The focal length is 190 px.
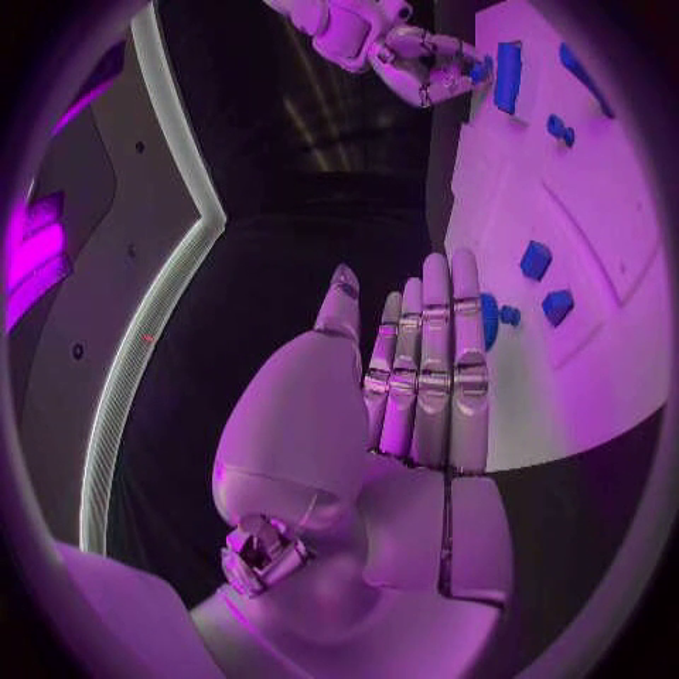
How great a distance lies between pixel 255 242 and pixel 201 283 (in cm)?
50.3

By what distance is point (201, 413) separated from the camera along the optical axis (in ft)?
2.579

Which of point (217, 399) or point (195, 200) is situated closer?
point (217, 399)

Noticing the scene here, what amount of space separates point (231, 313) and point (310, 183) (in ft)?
2.880

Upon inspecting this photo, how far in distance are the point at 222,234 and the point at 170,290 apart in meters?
0.627

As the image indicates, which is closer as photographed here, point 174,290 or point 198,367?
point 198,367

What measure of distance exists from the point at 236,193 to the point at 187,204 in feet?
1.597

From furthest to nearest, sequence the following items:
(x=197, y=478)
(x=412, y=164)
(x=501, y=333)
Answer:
1. (x=412, y=164)
2. (x=197, y=478)
3. (x=501, y=333)

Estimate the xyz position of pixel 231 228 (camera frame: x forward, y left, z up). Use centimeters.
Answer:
(147.0, 99.7, 81.1)

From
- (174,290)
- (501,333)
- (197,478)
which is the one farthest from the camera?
(174,290)

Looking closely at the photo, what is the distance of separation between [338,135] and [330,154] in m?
0.128

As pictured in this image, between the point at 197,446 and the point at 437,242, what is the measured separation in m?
1.169

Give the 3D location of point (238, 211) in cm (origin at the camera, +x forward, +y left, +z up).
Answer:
(151.3, 97.0, 97.2)

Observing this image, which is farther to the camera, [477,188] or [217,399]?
[217,399]

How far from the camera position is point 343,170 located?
40.91 inches

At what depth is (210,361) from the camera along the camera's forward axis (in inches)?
35.40

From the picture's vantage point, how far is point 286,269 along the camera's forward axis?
1.029 metres

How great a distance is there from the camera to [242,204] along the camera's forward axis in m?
1.449

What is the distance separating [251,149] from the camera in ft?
3.619

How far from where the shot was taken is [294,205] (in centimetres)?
130.5

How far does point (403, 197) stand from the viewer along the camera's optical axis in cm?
100.3

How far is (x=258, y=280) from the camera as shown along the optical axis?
1.052m

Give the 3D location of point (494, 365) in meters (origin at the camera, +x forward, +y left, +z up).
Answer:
(0.178, -0.178, -0.024)
